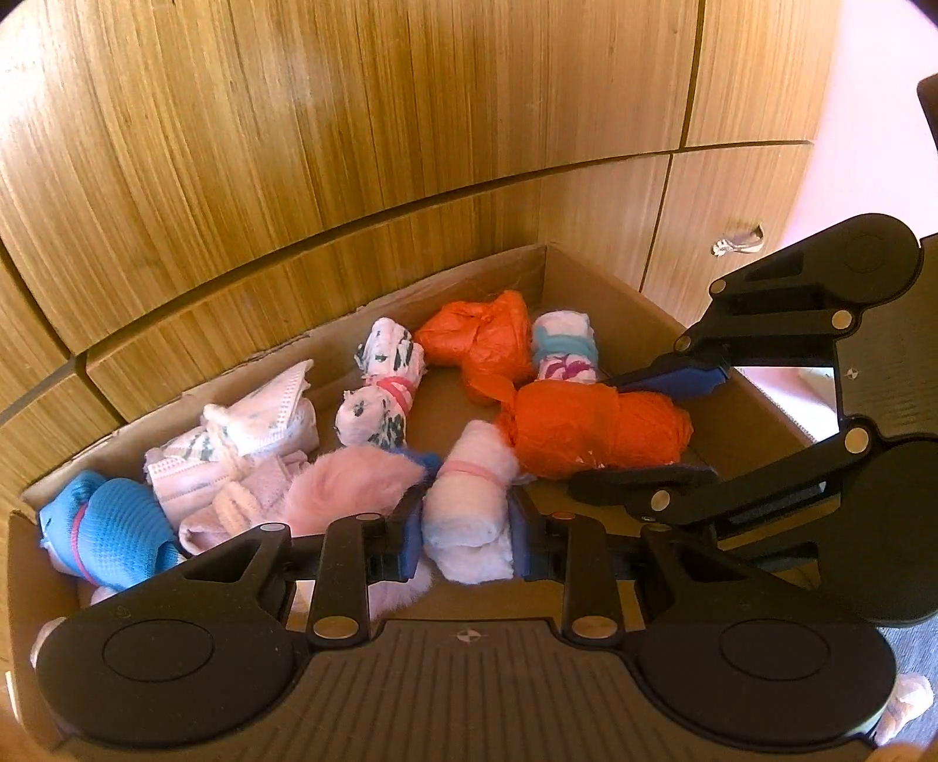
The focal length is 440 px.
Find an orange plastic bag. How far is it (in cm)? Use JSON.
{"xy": [561, 429], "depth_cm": 15.0}
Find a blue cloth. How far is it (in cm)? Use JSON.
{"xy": [545, 345], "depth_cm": 18.7}
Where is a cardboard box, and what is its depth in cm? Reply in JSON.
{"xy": [633, 332], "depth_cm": 18.6}
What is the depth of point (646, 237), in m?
0.268
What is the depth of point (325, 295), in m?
0.170
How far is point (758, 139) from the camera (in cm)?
26.2
